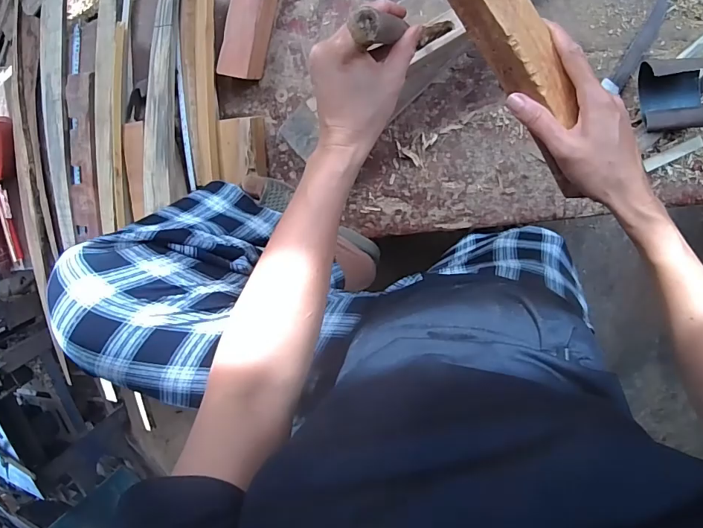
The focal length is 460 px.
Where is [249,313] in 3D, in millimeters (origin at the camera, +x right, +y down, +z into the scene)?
(-75, 37, 332)

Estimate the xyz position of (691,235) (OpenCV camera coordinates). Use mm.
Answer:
(952, -58, 1028)

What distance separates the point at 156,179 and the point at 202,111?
13.6 centimetres

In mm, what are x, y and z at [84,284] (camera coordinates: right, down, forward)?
(-212, 20, 318)

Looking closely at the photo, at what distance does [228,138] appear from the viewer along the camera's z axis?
641mm

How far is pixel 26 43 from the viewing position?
2.446 feet

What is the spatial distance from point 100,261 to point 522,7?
0.390 metres

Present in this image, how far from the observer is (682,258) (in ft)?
0.905

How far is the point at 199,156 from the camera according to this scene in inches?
26.57

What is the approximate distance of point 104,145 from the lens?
72.8cm

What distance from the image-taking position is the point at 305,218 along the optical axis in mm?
341

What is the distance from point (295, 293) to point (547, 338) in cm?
20.5

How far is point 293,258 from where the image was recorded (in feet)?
1.112

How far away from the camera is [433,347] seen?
0.333 metres

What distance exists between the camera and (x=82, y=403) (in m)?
1.815

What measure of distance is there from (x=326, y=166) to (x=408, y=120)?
0.950 feet

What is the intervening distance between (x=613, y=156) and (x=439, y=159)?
322 millimetres
